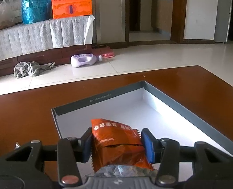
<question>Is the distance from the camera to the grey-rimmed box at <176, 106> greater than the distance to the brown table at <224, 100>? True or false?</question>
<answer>False</answer>
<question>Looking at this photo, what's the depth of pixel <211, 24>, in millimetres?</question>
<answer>2857 mm</answer>
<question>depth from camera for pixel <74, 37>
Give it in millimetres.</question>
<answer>1735 mm</answer>
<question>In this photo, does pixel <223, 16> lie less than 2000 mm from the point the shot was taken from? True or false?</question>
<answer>False</answer>
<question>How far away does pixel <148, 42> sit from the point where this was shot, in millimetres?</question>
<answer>2718 mm</answer>
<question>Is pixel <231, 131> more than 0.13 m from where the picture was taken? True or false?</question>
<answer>True</answer>
